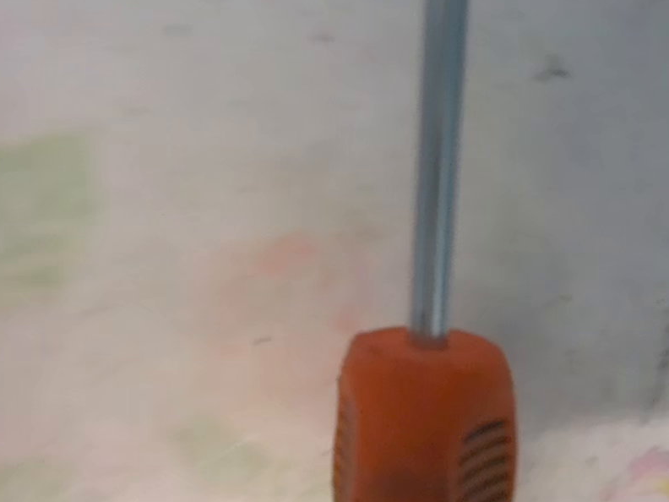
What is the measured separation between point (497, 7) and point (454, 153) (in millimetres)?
25

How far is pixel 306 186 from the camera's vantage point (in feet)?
0.398

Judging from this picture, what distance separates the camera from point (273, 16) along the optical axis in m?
0.118

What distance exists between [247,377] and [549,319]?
0.221 feet

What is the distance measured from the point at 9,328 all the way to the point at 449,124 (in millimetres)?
106

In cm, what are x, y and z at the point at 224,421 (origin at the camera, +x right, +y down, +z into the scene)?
(-2.5, 3.8, 13.1)

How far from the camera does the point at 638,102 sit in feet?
0.358

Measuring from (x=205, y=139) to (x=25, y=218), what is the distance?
0.043m

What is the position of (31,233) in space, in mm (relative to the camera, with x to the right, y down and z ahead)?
(-64, -2, 132)

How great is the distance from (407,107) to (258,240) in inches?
1.55

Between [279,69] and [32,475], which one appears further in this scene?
[32,475]

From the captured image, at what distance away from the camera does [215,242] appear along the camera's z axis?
12.6 centimetres

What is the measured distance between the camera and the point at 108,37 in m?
0.124

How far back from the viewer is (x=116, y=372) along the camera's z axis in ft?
0.439

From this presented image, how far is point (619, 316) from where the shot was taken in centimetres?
11.4

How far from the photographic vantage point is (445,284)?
0.390 feet

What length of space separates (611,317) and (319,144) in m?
0.069

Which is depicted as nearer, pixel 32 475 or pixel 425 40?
pixel 425 40

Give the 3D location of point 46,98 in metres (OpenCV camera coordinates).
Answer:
(-0.056, -0.027, 0.128)

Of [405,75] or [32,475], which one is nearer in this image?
[405,75]

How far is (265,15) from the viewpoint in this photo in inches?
4.67
